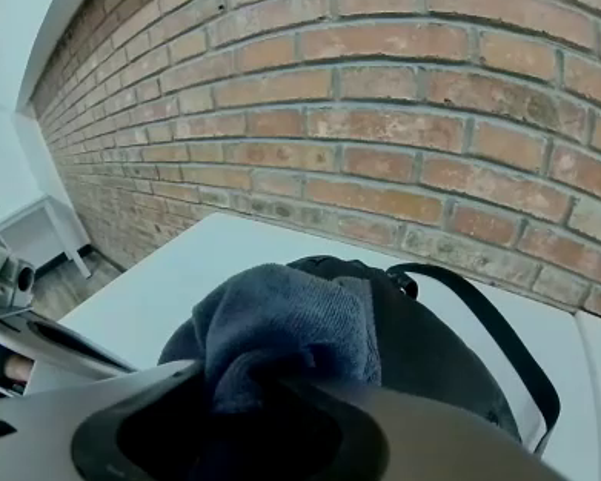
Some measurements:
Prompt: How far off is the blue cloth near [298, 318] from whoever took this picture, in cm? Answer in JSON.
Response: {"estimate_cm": 10}

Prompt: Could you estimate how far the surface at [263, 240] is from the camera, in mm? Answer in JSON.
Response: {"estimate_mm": 470}

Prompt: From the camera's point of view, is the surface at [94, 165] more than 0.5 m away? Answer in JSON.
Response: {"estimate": true}

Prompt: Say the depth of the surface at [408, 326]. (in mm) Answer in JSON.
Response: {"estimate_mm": 164}

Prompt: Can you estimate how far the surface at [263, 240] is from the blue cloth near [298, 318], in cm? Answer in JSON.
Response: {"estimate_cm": 38}

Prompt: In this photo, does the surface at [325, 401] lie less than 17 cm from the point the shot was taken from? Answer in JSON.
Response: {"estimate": true}

